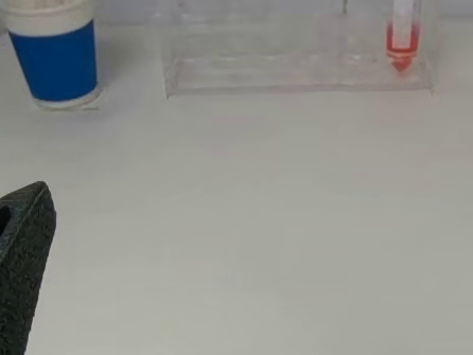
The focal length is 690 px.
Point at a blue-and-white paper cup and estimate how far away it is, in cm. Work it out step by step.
Pixel: (51, 31)
Opposite edges: (14, 46), (94, 42)
Apparent size = √((94 - 14)² + (46 - 42)²) = 80 px
Real size ≈ 6.4 cm
Depth = focal length × real size / apparent size = 690 × 6.4 / 80 = 55.2 cm
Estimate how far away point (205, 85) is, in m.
0.613
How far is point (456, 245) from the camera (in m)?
0.440
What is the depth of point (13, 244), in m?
0.102
